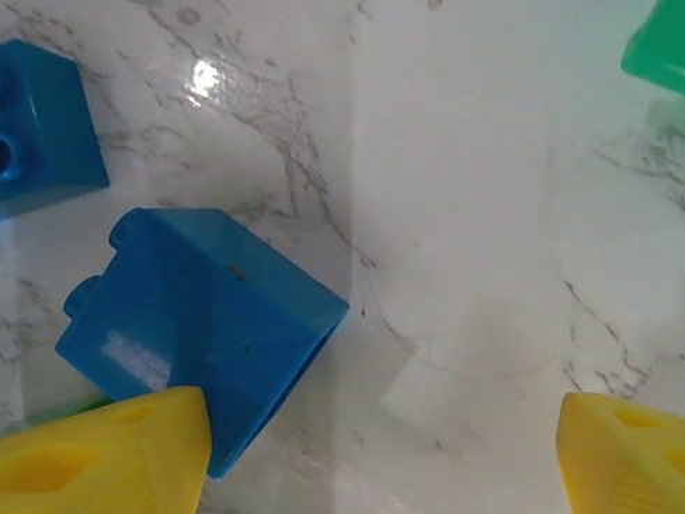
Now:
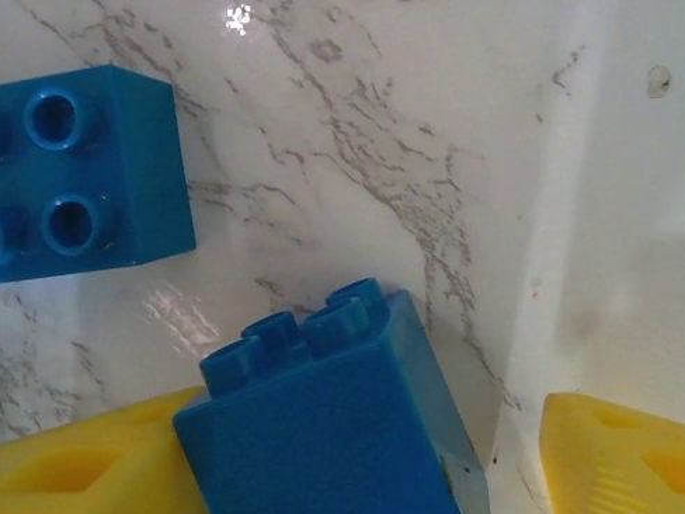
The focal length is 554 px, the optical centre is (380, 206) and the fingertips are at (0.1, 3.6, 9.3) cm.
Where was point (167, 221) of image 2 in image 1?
[78, 158]
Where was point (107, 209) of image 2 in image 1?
[23, 142]
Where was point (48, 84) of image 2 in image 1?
out of view
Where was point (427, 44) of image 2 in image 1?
out of view
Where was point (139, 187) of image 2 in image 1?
[49, 127]
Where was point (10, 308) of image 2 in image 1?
out of view
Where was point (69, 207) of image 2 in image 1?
out of view
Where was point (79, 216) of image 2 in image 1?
[2, 152]
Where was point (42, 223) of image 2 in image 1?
out of view
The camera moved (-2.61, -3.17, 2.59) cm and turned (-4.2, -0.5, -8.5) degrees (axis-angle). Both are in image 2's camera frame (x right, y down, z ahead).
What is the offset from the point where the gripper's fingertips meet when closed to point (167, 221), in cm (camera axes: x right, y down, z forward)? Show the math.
Match in image 1: (78, 158)
Lens distortion: small
Without the rotation = (78, 158) rotated by (4.2, 0.5, 8.5) degrees = (94, 73)
Shift in y = 73 - 221 = -148 px
Pixels from centre = 73 - 206 = -133 px
Depth = (focal length * move down - pixels from centre * move ahead) / shift = (554 * (-3.17) - (-133) * 2.59) / (-148) = (-1756.18 - (-344.47)) / (-148) = -1411.71 / (-148) = 9.5 cm
Right of the camera = (x - centre x) * depth / focal length = (167 - 380) * 9.5 / 554 = -3.7 cm
Down from the camera = (y - centre y) * depth / focal length = (221 - 206) * 9.5 / 554 = 0.3 cm
Offset = (right, down, depth) - fingertips = (-3.7, 0.3, 9.5) - (0.1, 3.6, 9.3) = (-3.8, -3.3, 0.2) cm
If I closed now, would that point be between the fingertips? no
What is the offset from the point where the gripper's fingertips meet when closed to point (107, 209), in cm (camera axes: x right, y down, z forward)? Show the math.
Match in image 1: (23, 142)
Lens distortion: small
Without the rotation = (23, 142) rotated by (4.2, 0.5, 8.5) degrees = (41, 49)
Shift in y = 49 - 209 = -160 px
Pixels from centre = 49 - 206 = -157 px
Depth = (focal length * move down - pixels from centre * move ahead) / shift = (554 * (-3.17) - (-157) * 2.59) / (-160) = (-1756.18 - (-406.63)) / (-160) = -1349.55 / (-160) = 8.4 cm
Right of the camera = (x - centre x) * depth / focal length = (107 - 380) * 8.4 / 554 = -4.1 cm
Down from the camera = (y - centre y) * depth / focal length = (209 - 206) * 8.4 / 554 = 0.0 cm
Offset = (right, down, depth) - fingertips = (-4.1, 0.0, 8.4) - (0.1, 3.6, 9.3) = (-4.2, -3.6, -0.9) cm
If I closed now, would that point be between the fingertips? no
